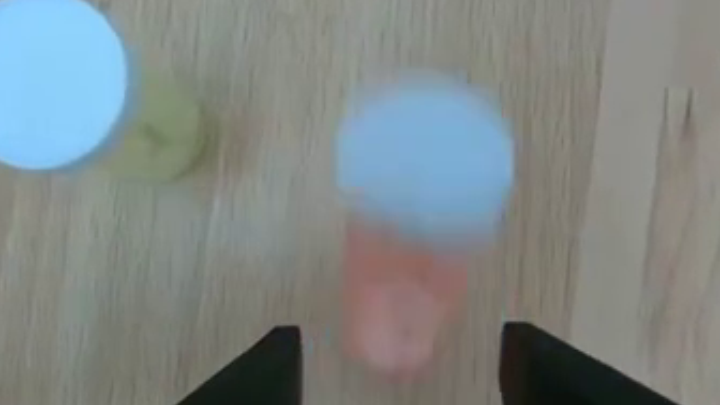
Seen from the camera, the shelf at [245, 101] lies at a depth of 16.0 cm.
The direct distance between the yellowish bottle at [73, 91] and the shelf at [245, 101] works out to 6.3 cm.
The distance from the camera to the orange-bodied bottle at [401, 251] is 15.9 cm.
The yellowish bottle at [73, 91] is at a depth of 9.9 cm.
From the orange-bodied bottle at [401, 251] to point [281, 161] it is 3.4 cm.
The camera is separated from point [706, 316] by 30.5 cm.
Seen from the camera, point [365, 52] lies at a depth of 16.1 cm.
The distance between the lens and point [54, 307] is 15.9 cm.
